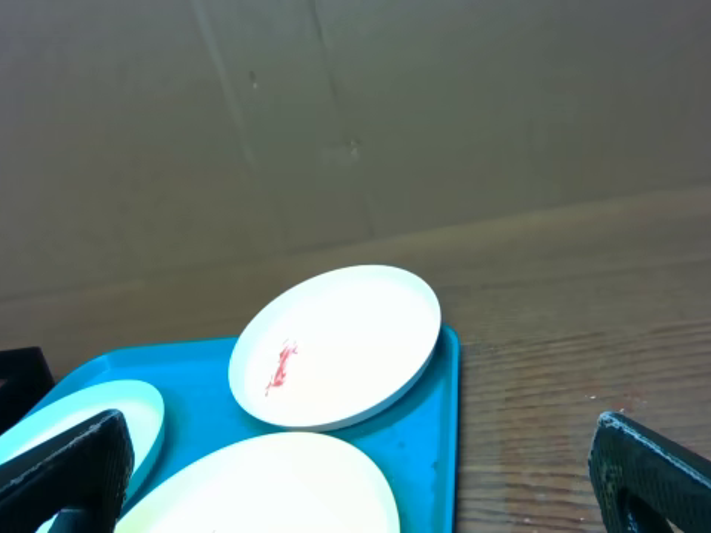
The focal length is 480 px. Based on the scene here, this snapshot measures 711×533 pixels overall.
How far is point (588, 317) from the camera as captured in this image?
0.384 metres

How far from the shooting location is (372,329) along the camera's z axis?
43.1 cm

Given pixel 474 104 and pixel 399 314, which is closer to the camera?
pixel 399 314

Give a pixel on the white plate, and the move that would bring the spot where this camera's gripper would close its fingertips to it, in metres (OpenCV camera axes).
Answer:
(332,344), offset (-0.021, 0.035, 0.338)

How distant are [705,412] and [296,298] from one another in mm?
331

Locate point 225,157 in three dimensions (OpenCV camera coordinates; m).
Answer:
(-0.175, -0.147, 0.651)

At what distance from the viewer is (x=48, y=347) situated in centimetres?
63.1

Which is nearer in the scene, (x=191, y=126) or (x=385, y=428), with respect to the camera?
(x=385, y=428)

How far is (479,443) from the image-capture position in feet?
1.001

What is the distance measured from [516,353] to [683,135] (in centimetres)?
34.6

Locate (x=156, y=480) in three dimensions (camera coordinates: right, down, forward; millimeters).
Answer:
(-147, 158, 354)

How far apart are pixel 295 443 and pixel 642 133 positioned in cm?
48.9

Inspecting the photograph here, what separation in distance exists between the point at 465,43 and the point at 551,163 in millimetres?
169

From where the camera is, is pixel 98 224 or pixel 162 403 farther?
pixel 98 224

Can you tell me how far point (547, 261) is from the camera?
47.5 centimetres

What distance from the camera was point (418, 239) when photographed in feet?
1.995

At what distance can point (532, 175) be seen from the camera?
57.2 cm

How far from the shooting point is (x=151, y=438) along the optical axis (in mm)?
384
